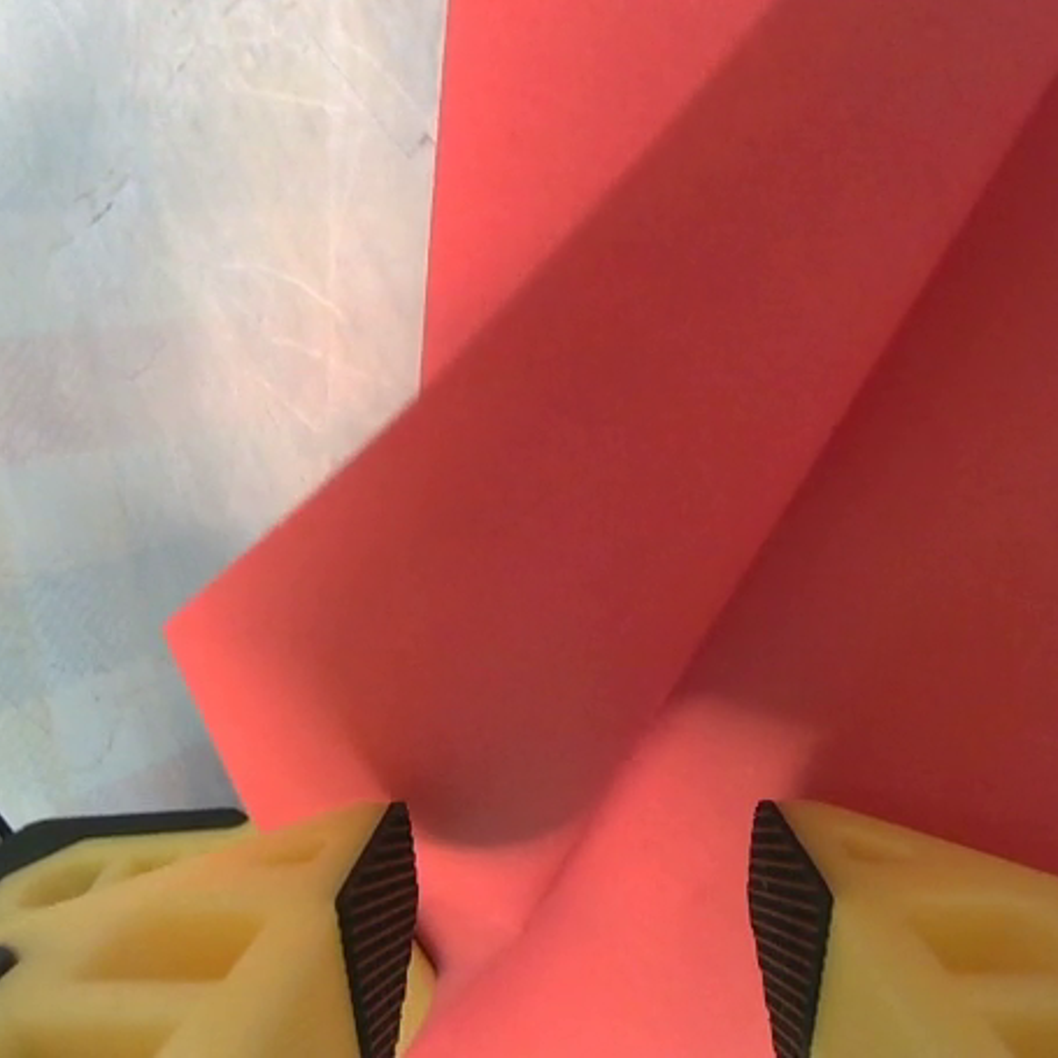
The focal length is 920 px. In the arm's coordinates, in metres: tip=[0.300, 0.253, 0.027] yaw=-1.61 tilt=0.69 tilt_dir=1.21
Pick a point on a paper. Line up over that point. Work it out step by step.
Paper: pixel (810, 410)
Going straight down, the gripper lands at: (642, 798)
Error right in the image ≈ 0.016 m
Error up in the image ≈ 0.044 m
Image right, in the arm's axes = (cos(yaw), sin(yaw)) = (cos(-1.61), sin(-1.61)) = (-0.039, -0.999)
Image up, in the arm's axes = (-sin(yaw), cos(yaw)) = (0.999, -0.039)
Move = error right × image right + error up × image up = 0.016 × (-0.039, -0.999) + 0.044 × (0.999, -0.039) = (0.043, -0.018) m
New position = tip + move = (0.300, 0.253) + (0.043, -0.018) = (0.343, 0.235) m
Distance to move = √(0.043² + (-0.018)²) = 0.047 m
Lined up before moving (within 0.02 m)? 0.047 ≥ 0.02, so no
